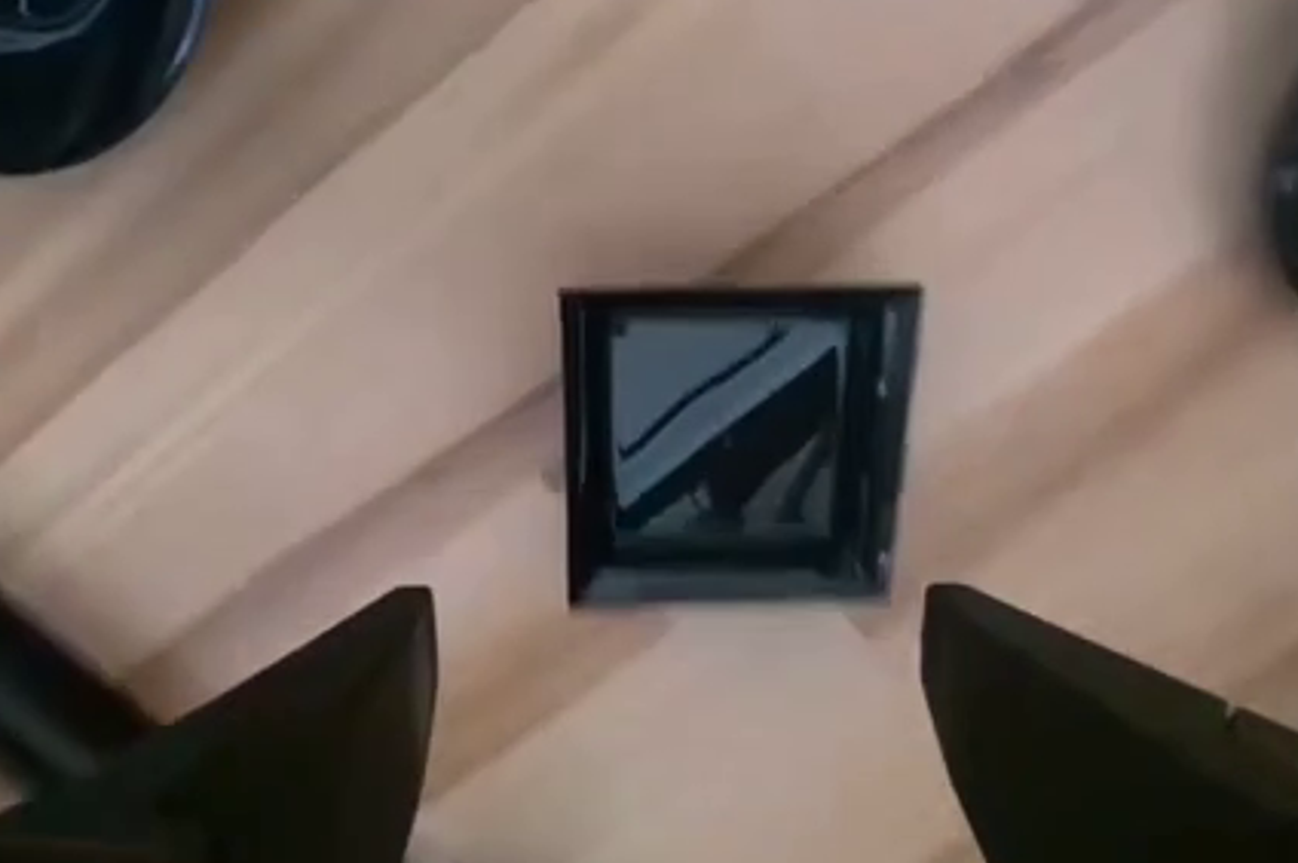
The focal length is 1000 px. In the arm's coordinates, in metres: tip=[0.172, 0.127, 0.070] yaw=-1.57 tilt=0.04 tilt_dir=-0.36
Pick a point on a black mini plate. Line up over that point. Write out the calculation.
Black mini plate: pixel (736, 390)
Going straight down, the gripper lands at: (649, 439)
Error right in the picture ~ 0.016 m
Error up in the picture ~ 0.010 m
Picture right, in the arm's axes = (cos(yaw), sin(yaw)) = (cos(-1.57), sin(-1.57)) = (0.001, -1.000)
Picture up, in the arm's axes = (-sin(yaw), cos(yaw)) = (1.000, 0.001)
Move = error right * picture right + error up * picture up = 0.016 * (0.001, -1.000) + 0.010 * (1.000, 0.001) = (0.010, -0.016) m
New position = tip + move = (0.172, 0.127) + (0.010, -0.016) = (0.182, 0.111) m
Distance to move = sqrt(0.010**2 + (-0.016)**2) = 0.019 m
Lined up before the move (within 0.02 m)? 0.019 < 0.02, so yes
